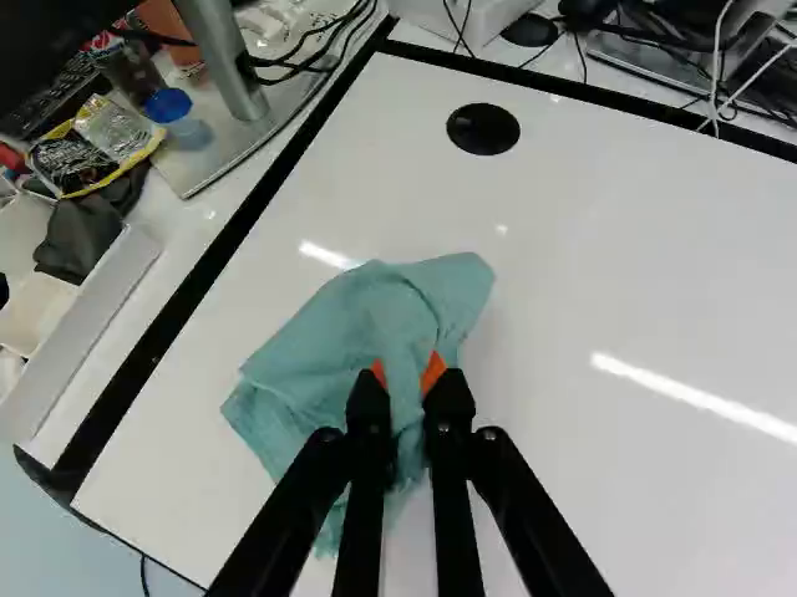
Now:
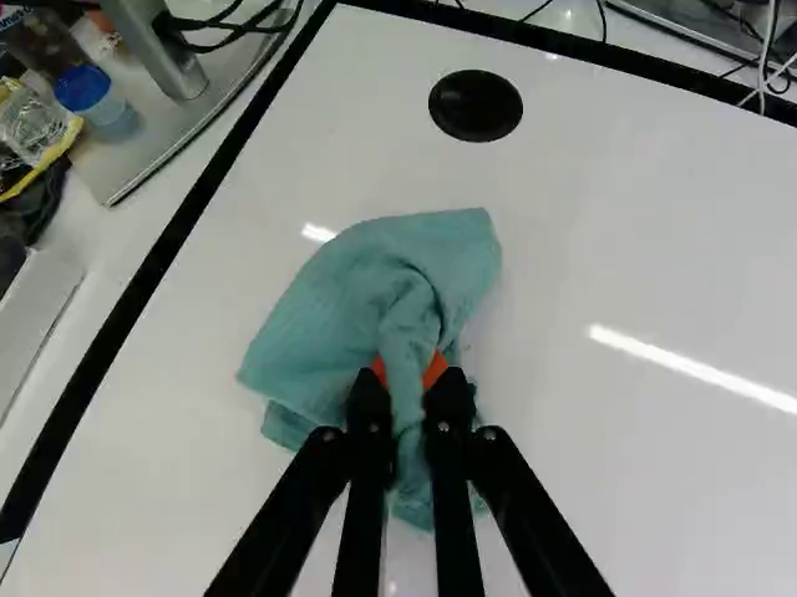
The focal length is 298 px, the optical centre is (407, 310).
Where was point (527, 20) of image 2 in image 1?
[524, 66]
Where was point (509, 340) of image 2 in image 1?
[509, 299]
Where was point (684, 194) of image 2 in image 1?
[648, 196]
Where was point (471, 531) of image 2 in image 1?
on the gripper
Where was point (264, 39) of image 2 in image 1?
[313, 77]
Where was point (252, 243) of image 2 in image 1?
[308, 223]
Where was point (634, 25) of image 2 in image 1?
[609, 70]
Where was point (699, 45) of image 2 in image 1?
[663, 85]
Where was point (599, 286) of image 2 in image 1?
[580, 262]
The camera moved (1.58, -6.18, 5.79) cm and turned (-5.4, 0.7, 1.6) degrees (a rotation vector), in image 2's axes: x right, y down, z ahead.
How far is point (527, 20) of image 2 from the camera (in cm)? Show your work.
Same point in image 1: (524, 66)
Lens distortion: too large to triangulate
Depth by eye ≈ 30.9 cm
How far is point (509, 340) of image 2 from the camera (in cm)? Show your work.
Same point in image 1: (509, 299)
Lens distortion: small
Corrected for the turn = (509, 299) rotated by (5.4, -0.7, -1.6) degrees = (505, 268)
Shift in y = 268 - 340 = -72 px
Pixels from centre = 268 - 310 = -42 px
Depth = (focal length * move down - pixels from centre * move ahead) / shift = (298 * (-6.18) - (-42) * 5.79) / (-72) = (-1841.64 - (-243.18)) / (-72) = -1598.46 / (-72) = 22.2 cm
